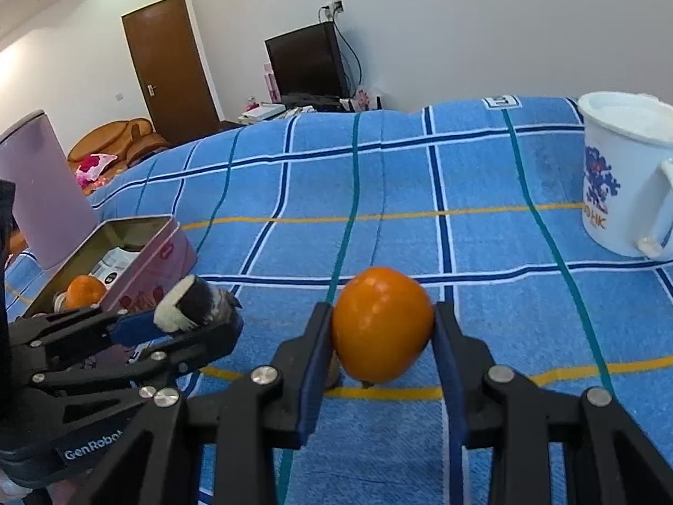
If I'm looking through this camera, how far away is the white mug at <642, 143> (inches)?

5.6 in.

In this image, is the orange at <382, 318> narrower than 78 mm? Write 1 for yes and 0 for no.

1

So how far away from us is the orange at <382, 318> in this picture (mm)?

100 mm.

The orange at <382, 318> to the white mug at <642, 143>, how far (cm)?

17.2 cm.

